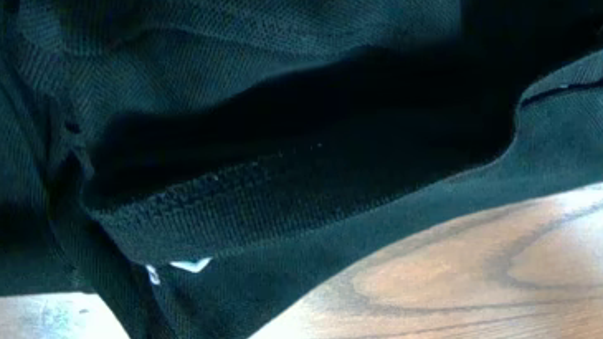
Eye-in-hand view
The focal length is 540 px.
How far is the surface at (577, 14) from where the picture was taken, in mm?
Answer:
It's about 190 millimetres away.
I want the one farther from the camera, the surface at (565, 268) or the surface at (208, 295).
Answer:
The surface at (565, 268), I'd say.
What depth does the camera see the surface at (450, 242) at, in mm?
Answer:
It's about 253 millimetres away.
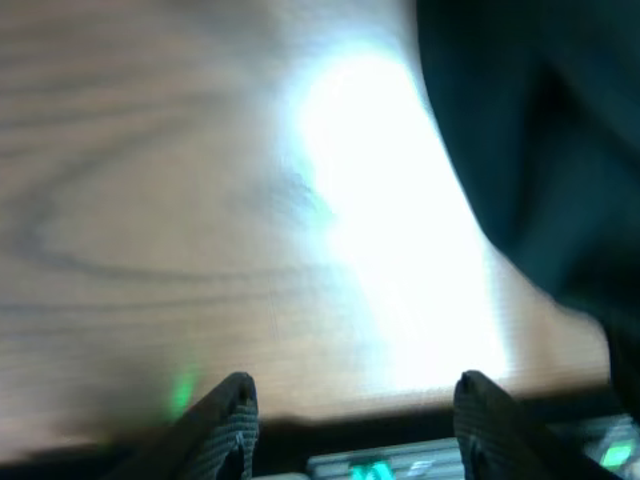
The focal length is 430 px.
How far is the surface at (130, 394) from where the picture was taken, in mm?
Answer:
It's about 245 millimetres away.
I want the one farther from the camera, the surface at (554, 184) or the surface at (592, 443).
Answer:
The surface at (592, 443), I'd say.
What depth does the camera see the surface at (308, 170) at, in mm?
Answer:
It's about 149 millimetres away.
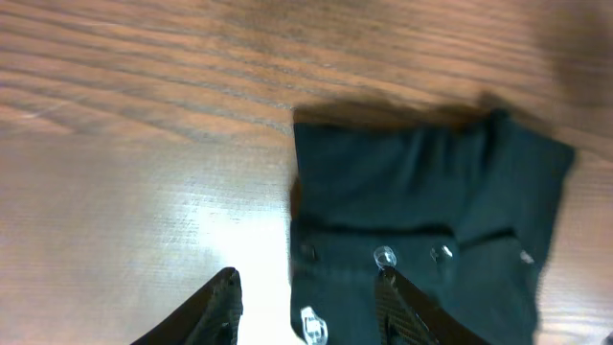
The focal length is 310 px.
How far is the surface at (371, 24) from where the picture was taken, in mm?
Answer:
It's about 211 millimetres away.
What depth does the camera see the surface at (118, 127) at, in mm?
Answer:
It's about 203 millimetres away.
